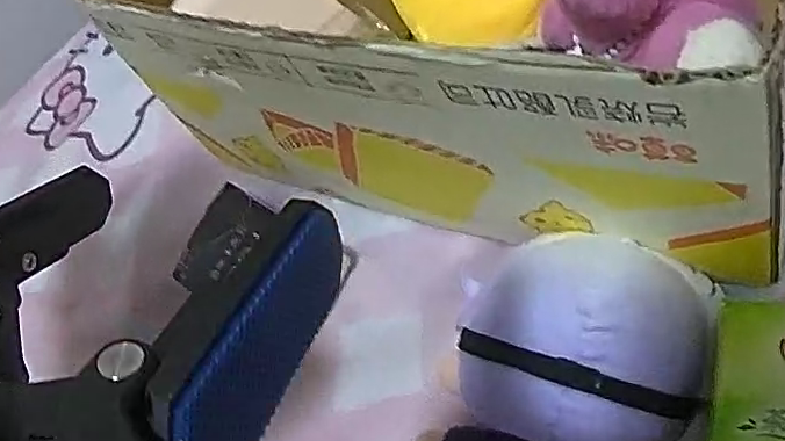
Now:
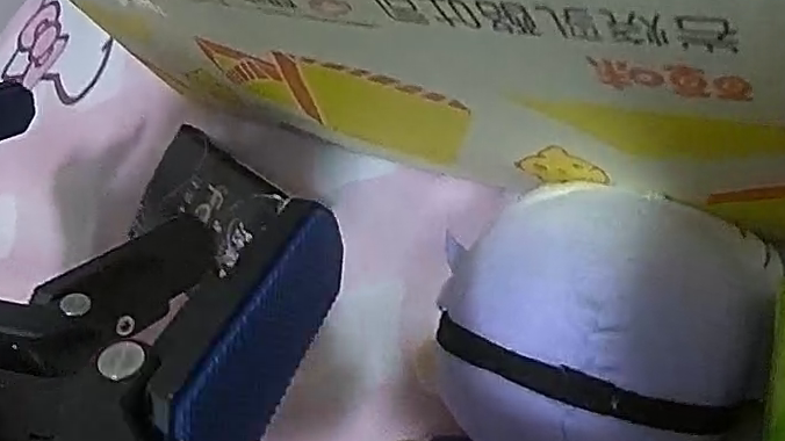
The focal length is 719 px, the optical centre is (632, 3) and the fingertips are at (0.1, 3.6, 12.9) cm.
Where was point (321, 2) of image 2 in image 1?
[396, 87]
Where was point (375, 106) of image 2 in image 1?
[413, 169]
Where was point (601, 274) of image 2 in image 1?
[591, 289]
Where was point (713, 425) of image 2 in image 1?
[672, 410]
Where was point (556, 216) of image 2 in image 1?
[555, 252]
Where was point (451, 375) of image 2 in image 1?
[468, 374]
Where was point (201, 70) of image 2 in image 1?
[254, 137]
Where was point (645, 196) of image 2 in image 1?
[620, 240]
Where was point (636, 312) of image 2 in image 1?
[618, 317]
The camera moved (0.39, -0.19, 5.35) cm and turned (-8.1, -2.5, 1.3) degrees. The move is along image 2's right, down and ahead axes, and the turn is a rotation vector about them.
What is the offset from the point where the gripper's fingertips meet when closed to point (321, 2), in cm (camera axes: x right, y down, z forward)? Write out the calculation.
Same point in image 1: (396, 87)
Lens distortion: noticeable, but triangulation still works here
Corrected for the turn = (396, 87) rotated by (8.1, 2.5, -1.3) degrees = (433, -11)
Shift in x = 433 − 321 = 112 px
Pixels from centre = 433 − 632 = -199 px
Depth = (focal length × move right − pixels from centre × move ahead) / shift = (719 × 0.39 − (-199) × 5.35) / 112 = (280.41 − (-1064.65)) / 112 = 1345.06 / 112 = 12.0 cm
Right of the camera ≈ -5.6 cm
Down from the camera ≈ 0.0 cm
Offset = (right, down, depth) − fingertips = (-5.6, 0.0, 12.0) − (0.1, 3.6, 12.9) = (-5.7, -3.6, -0.9) cm
If I closed now, would that point be between the fingertips? no
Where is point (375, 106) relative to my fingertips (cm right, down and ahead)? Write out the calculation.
Same point in image 1: (413, 169)
Lens distortion: small
Corrected for the turn = (413, 169) rotated by (8.1, 2.5, -1.3) degrees = (454, 68)
Shift in x = 454 − 375 = 79 px
Pixels from centre = 454 − 632 = -178 px
Depth = (focal length × move right − pixels from centre × move ahead) / shift = (719 × 0.39 − (-178) × 5.35) / 79 = (280.41 − (-952.3)) / 79 = 1232.71 / 79 = 15.6 cm
Right of the camera ≈ -5.9 cm
Down from the camera ≈ 2.4 cm
Offset = (right, down, depth) − fingertips = (-5.9, 2.4, 15.6) − (0.1, 3.6, 12.9) = (-6.0, -1.2, 2.7) cm
If I closed now, would that point be between the fingertips? no
